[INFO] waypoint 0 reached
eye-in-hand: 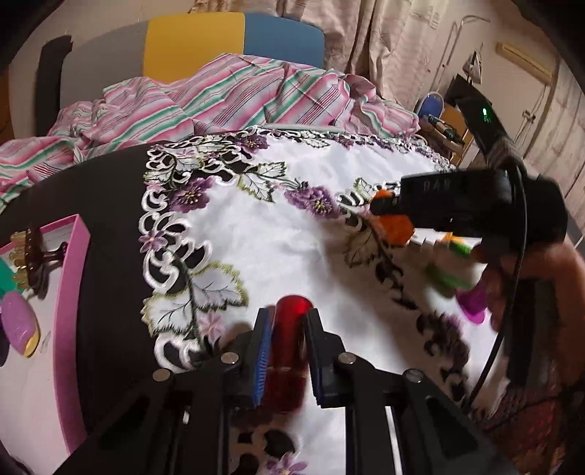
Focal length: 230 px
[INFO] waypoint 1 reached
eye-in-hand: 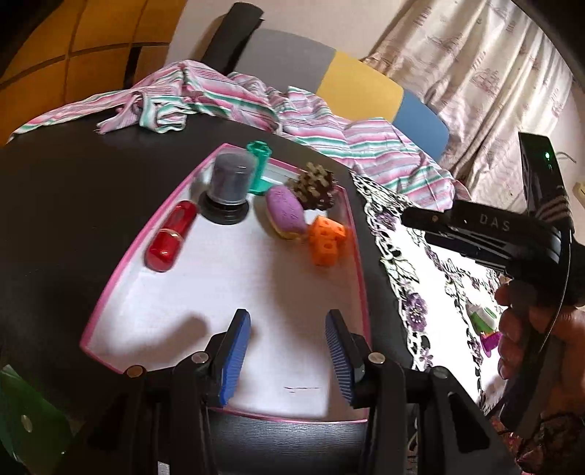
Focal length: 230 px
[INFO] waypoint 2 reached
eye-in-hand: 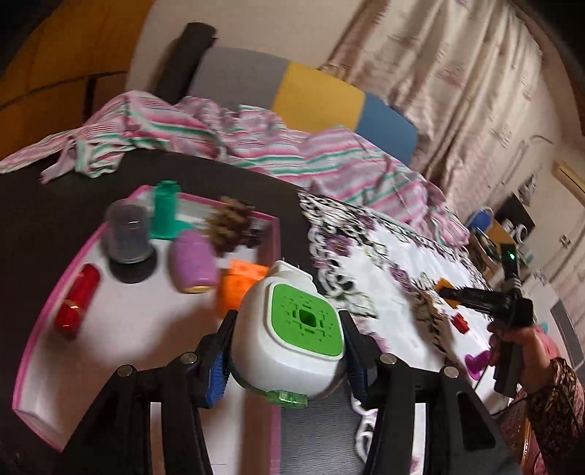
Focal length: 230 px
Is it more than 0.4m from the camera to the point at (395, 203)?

Yes

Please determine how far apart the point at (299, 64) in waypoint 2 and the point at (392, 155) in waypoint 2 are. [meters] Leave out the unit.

0.640

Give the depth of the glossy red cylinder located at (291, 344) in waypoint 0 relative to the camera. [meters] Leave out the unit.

0.103

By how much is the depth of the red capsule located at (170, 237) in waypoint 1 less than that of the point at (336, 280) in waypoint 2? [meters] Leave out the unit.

0.136

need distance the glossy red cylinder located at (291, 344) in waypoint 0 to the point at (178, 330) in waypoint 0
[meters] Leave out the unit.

0.083

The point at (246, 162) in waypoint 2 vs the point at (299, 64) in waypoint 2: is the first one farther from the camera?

No

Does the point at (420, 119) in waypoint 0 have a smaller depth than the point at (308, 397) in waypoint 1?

No

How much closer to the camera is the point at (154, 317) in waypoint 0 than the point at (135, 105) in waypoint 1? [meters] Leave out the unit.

0.134

